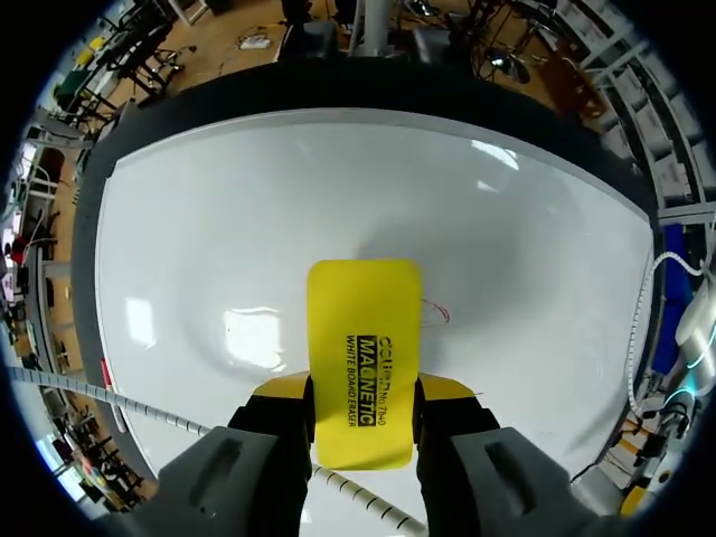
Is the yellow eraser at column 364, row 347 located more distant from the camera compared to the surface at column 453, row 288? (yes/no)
No.
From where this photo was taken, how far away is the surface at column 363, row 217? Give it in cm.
Roughly 15.7cm.
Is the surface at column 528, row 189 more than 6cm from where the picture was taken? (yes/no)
Yes.
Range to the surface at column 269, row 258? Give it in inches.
Roughly 6.2in.
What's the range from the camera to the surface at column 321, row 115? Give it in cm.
Roughly 15.3cm.
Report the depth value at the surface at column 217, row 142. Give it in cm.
Roughly 15.3cm.
